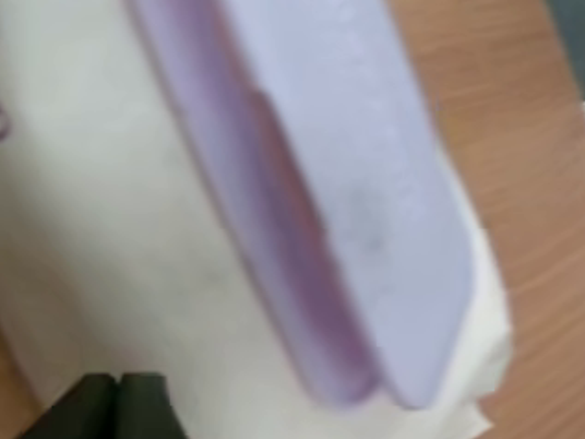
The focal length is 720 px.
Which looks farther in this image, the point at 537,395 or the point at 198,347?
the point at 537,395

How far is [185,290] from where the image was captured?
5.20 inches

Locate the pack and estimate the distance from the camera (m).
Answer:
[91,183], 0.124 m

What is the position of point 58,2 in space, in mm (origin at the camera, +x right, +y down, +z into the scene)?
(-41, -38, 121)

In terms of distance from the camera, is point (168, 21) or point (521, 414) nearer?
point (168, 21)

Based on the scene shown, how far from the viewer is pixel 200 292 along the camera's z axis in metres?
0.133

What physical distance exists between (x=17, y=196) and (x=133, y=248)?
0.078 ft

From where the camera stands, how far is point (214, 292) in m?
0.134

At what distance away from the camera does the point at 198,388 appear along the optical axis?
0.134 meters

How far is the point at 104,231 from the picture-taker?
4.97 inches

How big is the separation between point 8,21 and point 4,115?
16 mm

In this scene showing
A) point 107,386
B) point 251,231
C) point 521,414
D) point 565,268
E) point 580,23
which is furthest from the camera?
point 580,23

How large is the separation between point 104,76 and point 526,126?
0.246 meters

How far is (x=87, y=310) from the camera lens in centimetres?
13.3

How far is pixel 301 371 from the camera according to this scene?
0.140 metres

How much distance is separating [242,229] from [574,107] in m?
0.270

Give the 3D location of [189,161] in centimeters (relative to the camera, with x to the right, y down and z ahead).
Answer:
(-1.9, -1.1, 12.9)

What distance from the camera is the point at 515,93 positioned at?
0.329 meters
